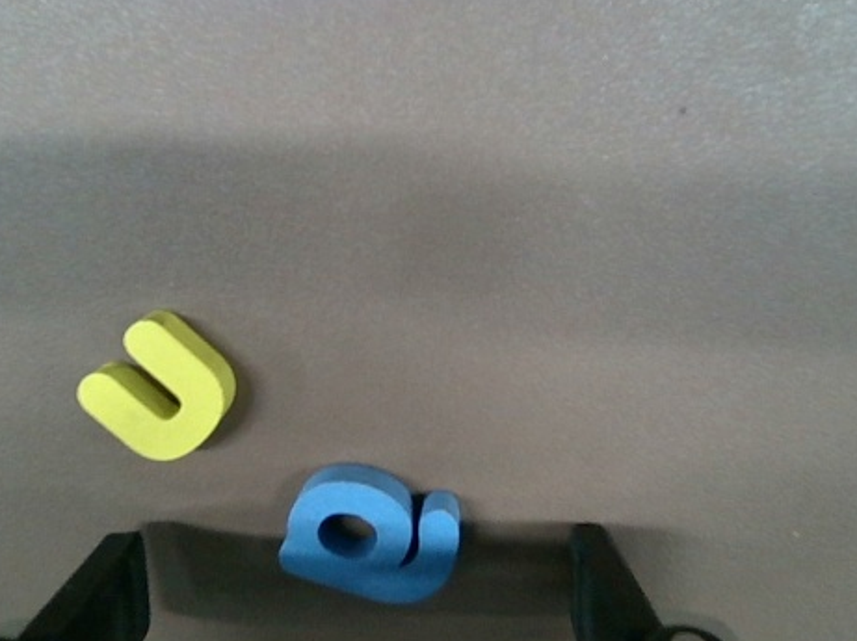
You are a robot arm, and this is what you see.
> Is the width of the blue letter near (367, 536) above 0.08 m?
nope
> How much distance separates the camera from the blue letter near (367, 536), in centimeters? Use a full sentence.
Measured from the camera, the blue letter near (367, 536) is 14.5 cm away.
